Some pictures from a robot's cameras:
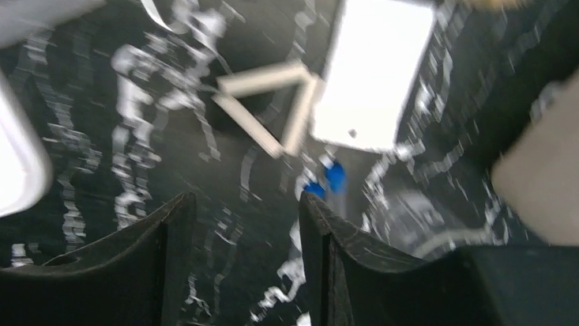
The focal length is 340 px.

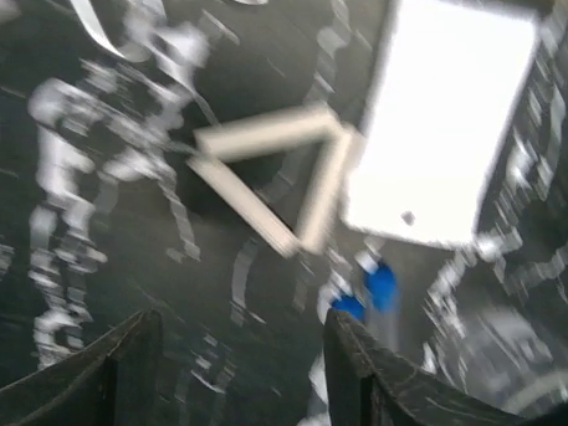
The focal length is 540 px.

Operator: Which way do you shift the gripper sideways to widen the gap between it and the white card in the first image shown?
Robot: Left
